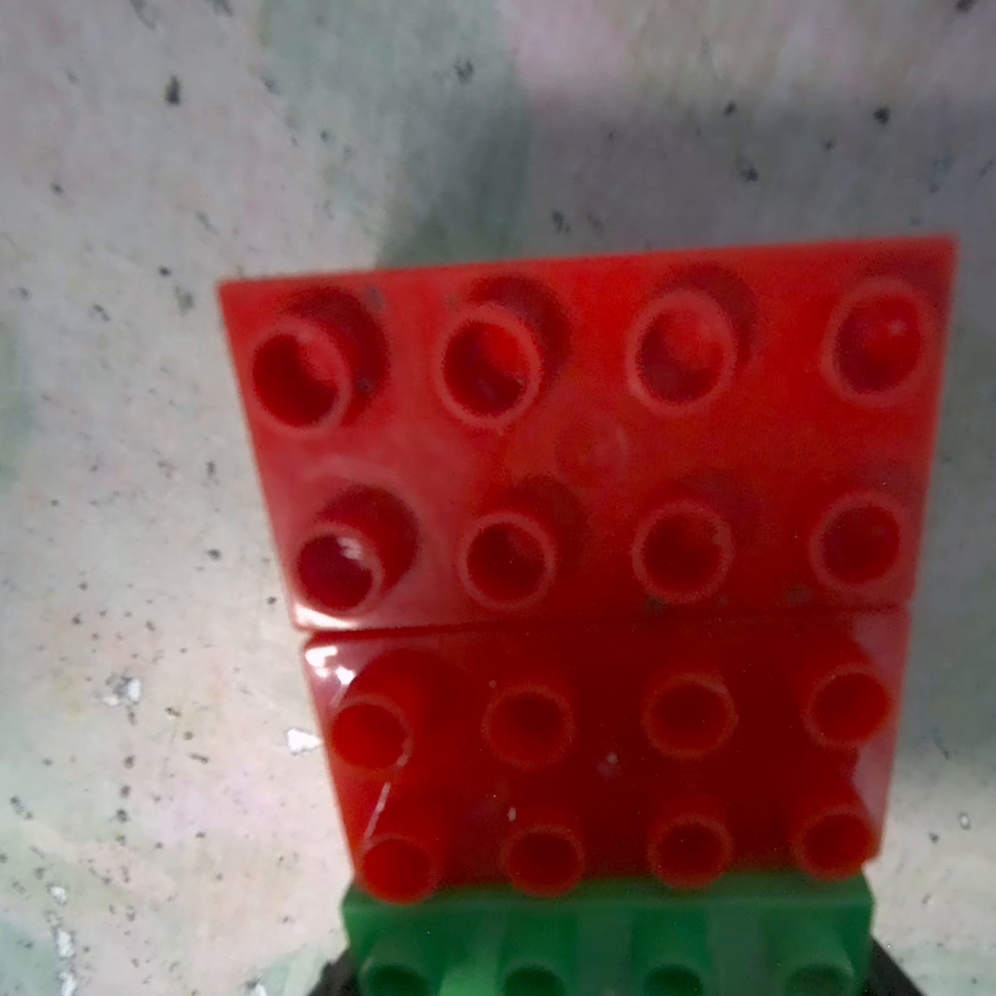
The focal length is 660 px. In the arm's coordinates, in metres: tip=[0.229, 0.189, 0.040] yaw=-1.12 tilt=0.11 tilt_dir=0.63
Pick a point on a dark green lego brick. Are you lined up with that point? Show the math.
Dark green lego brick: pixel (654, 989)
Where the gripper would land: (599, 964)
Offset right in the image: about 0.006 m
Offset up in the image: about 0.013 m (as if seen from straight overhead; perspective puts the point's pixel below the landing spot)
Image right, in the arm's axes = (cos(yaw), sin(yaw)) = (cos(-1.12), sin(-1.12)) = (0.436, -0.900)
Image up, in the arm's axes = (-sin(yaw), cos(yaw)) = (0.900, 0.436)
Move = offset right * image right + offset up * image up = 0.006 * (0.436, -0.900) + 0.013 * (0.900, 0.436) = (0.014, 0.000) m
Goal = tip + move = (0.229, 0.189) + (0.014, 0.000) = (0.243, 0.189) m
Distance to move = sqrt(0.014^2 + 0.000^2) = 0.014 m
Lined up (within 0.02 m)? 0.014 < 0.02, so yes
